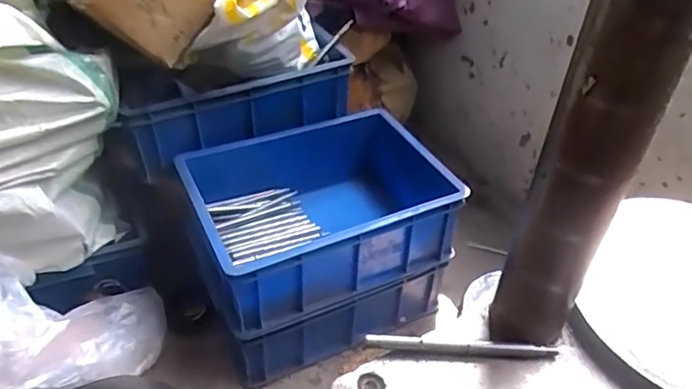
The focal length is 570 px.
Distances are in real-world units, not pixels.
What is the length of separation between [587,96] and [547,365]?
243 mm

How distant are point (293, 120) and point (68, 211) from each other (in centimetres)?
38.8

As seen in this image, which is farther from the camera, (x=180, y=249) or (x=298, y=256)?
(x=180, y=249)

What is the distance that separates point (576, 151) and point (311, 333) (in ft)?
2.13

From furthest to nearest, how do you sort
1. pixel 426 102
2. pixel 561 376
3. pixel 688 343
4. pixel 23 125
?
pixel 426 102, pixel 23 125, pixel 688 343, pixel 561 376

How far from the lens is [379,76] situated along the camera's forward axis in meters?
1.28

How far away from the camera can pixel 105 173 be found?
3.416 ft

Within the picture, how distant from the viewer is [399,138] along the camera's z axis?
108.9 cm

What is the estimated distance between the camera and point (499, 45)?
1.20 metres

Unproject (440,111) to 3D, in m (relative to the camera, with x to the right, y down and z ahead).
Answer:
(0.242, -0.211, 1.448)

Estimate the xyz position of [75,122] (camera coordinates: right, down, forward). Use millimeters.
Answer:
(-376, -100, 815)

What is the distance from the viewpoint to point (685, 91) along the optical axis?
0.90 meters

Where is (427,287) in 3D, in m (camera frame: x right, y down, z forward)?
(0.141, 0.162, 0.983)

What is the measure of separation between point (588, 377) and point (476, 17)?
939 millimetres

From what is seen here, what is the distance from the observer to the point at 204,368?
958 millimetres

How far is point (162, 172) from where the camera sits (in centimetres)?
95.4

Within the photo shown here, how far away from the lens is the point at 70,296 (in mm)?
986

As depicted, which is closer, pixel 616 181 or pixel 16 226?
pixel 616 181

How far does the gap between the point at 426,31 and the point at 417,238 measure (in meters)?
0.60

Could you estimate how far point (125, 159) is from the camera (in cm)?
103.5

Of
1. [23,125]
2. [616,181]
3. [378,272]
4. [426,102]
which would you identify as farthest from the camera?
[426,102]

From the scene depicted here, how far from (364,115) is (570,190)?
688 mm

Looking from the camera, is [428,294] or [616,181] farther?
[428,294]
